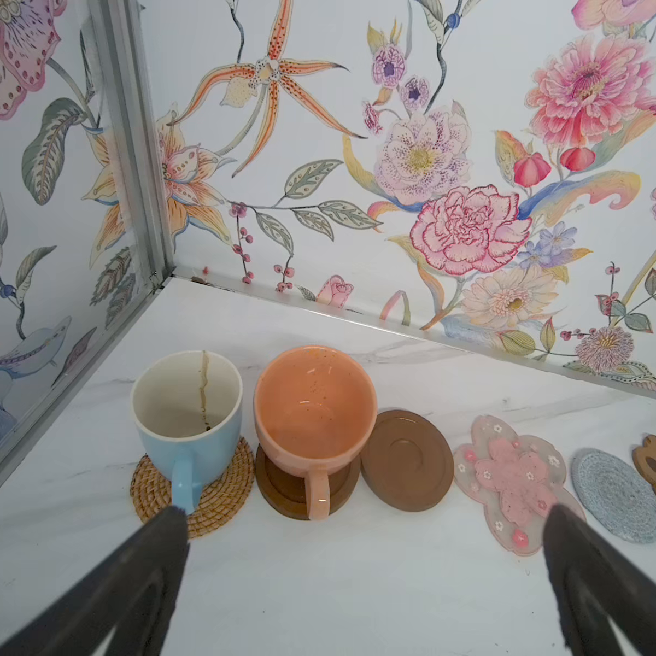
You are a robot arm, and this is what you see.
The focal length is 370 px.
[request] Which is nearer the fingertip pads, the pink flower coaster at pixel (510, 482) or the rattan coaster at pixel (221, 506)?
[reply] The rattan coaster
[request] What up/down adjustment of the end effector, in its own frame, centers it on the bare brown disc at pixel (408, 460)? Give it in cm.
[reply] 23.1 centimetres down
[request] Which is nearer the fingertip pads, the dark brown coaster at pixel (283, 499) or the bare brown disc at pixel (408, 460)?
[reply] The dark brown coaster
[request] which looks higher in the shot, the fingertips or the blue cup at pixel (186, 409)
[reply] The blue cup at pixel (186, 409)
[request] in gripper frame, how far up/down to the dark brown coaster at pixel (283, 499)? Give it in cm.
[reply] 21.4 centimetres down
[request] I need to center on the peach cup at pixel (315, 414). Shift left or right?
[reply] Left
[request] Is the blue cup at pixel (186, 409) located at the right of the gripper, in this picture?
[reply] Nope
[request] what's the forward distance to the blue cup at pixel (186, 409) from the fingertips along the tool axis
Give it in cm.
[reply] 22.4 centimetres
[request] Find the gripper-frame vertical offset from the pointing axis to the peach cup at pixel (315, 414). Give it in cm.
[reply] 18.7 centimetres down
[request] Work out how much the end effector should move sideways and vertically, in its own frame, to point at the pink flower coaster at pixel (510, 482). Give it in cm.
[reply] 17.4 centimetres to the right / 26.4 centimetres down
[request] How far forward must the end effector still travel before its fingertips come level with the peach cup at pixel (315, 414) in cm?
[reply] 26.4 centimetres
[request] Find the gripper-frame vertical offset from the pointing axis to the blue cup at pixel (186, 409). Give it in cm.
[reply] 14.5 centimetres down
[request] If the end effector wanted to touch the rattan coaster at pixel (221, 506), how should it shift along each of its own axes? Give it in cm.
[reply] 13.1 centimetres to the left / 21.0 centimetres down / 17.3 centimetres forward
